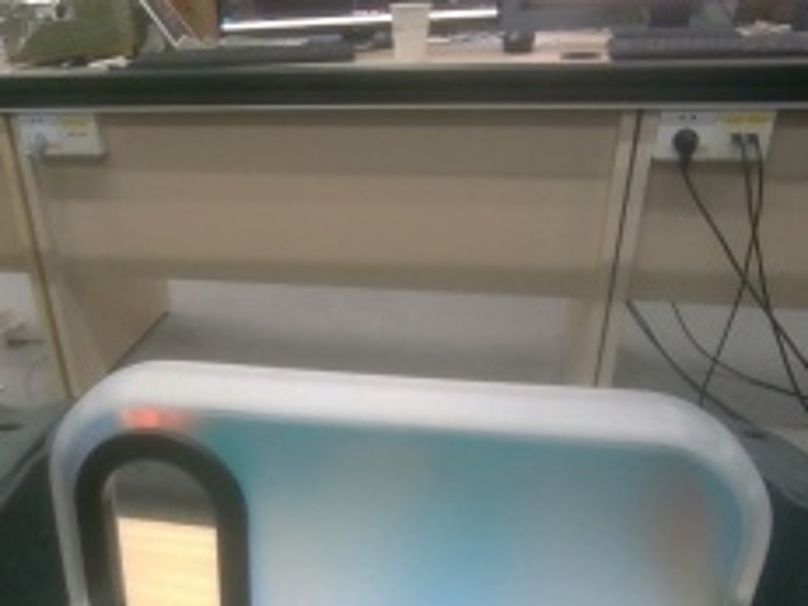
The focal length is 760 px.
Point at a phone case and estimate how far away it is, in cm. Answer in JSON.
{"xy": [414, 604], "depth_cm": 7.1}
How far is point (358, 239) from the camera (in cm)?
153.2
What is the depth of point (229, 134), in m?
1.46
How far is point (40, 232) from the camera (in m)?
1.63
